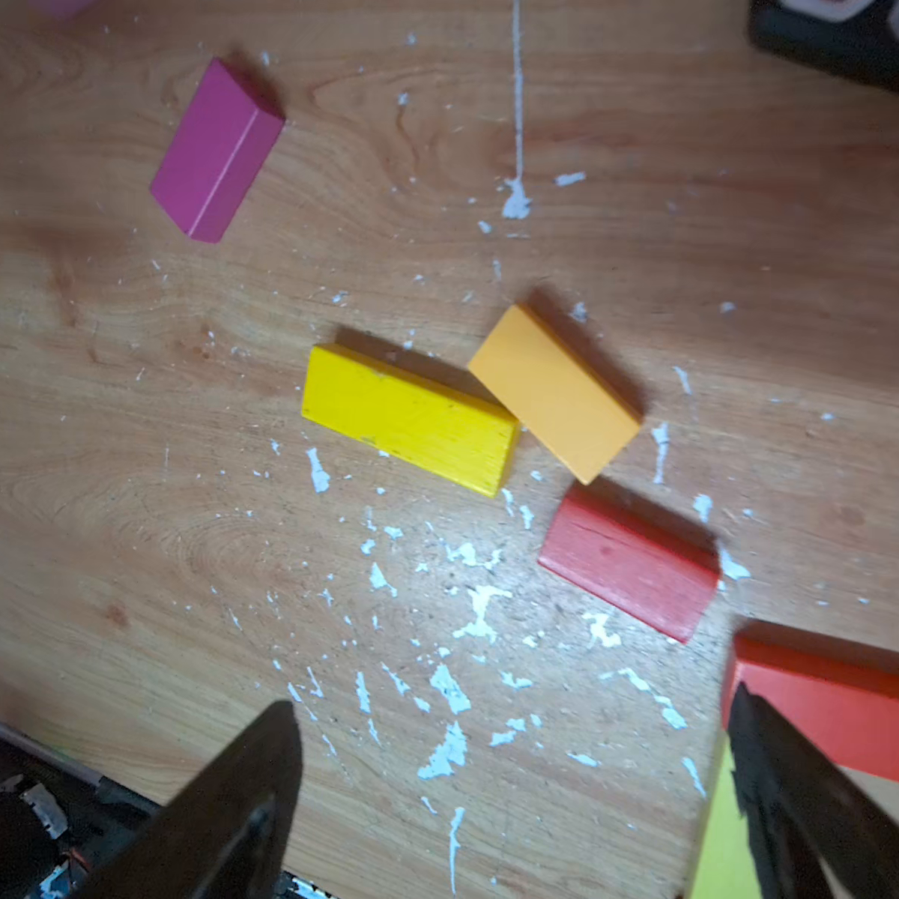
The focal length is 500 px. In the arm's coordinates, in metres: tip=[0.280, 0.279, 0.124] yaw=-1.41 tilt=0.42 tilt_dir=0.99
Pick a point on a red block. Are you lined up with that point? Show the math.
Red block: at (613, 554)
Spot straight below the gripper: (602, 541)
Gap right in the picture ~ 0.004 m
Gap up in the picture ~ -0.004 m
Picture right, in the arm's axes = (cos(yaw), sin(yaw)) = (cos(-1.41), sin(-1.41)) = (0.160, -0.987)
Picture up, in the arm's axes = (-sin(yaw), cos(yaw)) = (0.987, 0.160)
Move = gap right * picture right + gap up * picture up = 0.004 * (0.160, -0.987) + (-0.004) * (0.987, 0.160) = (-0.003, -0.005) m
Target = tip + move = (0.280, 0.279) + (-0.003, -0.005) = (0.277, 0.274) m
Length of the move = sqrt((-0.003)**2 + (-0.005)**2) = 0.006 m
Lined up (within 0.02 m)? 0.006 < 0.02, so yes
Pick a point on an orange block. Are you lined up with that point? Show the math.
Orange block: at (858, 709)
Spot straight below the gripper: (602, 541)
Gap right in the picture ~ 0.087 m
Gap up in the picture ~ -0.045 m
Picture right, in the arm's axes = (cos(yaw), sin(yaw)) = (cos(-1.41), sin(-1.41)) = (0.160, -0.987)
Picture up, in the arm's axes = (-sin(yaw), cos(yaw)) = (0.987, 0.160)
Move = gap right * picture right + gap up * picture up = 0.087 * (0.160, -0.987) + (-0.045) * (0.987, 0.160) = (-0.030, -0.093) m
Target = tip + move = (0.280, 0.279) + (-0.030, -0.093) = (0.250, 0.186) m
Length of the move = sqrt((-0.030)**2 + (-0.093)**2) = 0.098 m
Lined up (within 0.02 m)? 0.098 >= 0.02, so no
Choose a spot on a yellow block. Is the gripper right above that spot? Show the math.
Yellow block: at (393, 410)
Spot straight below the gripper: (602, 541)
Gap right in the picture ~ -0.085 m
Gap up in the picture ~ 0.041 m
Picture right, in the arm's axes = (cos(yaw), sin(yaw)) = (cos(-1.41), sin(-1.41)) = (0.160, -0.987)
Picture up, in the arm's axes = (-sin(yaw), cos(yaw)) = (0.987, 0.160)
Move = gap right * picture right + gap up * picture up = -0.085 * (0.160, -0.987) + 0.041 * (0.987, 0.160) = (0.027, 0.090) m
Target = tip + move = (0.280, 0.279) + (0.027, 0.090) = (0.307, 0.369) m
Length of the move = sqrt(0.027**2 + 0.090**2) = 0.094 m
Lined up (within 0.02 m)? 0.094 >= 0.02, so no
